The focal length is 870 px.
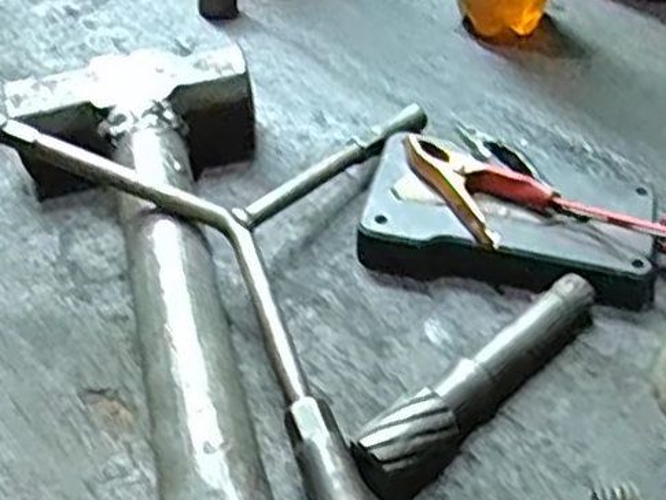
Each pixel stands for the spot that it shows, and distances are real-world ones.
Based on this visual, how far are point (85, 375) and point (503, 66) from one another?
0.283m

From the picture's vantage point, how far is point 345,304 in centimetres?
35.5

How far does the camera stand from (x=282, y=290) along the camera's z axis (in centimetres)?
35.9

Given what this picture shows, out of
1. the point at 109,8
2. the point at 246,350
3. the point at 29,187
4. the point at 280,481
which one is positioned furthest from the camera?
the point at 109,8

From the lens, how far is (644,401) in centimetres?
32.1

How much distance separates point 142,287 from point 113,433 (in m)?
0.054

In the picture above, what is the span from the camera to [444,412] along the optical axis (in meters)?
0.297

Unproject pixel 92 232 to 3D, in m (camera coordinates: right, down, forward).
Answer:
(-0.108, -0.008, 0.389)

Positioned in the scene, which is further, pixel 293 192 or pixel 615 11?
pixel 615 11

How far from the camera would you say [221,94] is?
0.398 meters

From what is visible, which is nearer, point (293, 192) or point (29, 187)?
point (293, 192)

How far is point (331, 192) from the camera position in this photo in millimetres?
399

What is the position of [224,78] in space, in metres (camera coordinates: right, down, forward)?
(-0.050, -0.078, 0.397)

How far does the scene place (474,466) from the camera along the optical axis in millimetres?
304

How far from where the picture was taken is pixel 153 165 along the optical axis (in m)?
0.360

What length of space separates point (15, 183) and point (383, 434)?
22.9 cm

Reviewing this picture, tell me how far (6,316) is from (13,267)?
3.0cm

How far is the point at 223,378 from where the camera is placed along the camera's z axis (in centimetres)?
29.2

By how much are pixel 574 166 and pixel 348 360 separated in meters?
0.158

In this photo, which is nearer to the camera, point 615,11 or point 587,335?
point 587,335

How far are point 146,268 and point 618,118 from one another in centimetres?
25.8

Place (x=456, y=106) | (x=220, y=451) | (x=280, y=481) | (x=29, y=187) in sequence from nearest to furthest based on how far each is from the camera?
1. (x=220, y=451)
2. (x=280, y=481)
3. (x=29, y=187)
4. (x=456, y=106)

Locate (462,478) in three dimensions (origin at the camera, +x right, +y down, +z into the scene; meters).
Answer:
(0.044, 0.079, 0.301)
